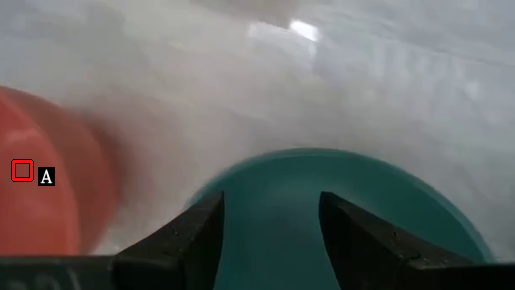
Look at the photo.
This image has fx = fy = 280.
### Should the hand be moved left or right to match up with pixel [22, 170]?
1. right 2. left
2. left

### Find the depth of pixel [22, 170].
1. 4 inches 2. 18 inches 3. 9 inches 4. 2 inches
3. 9 inches

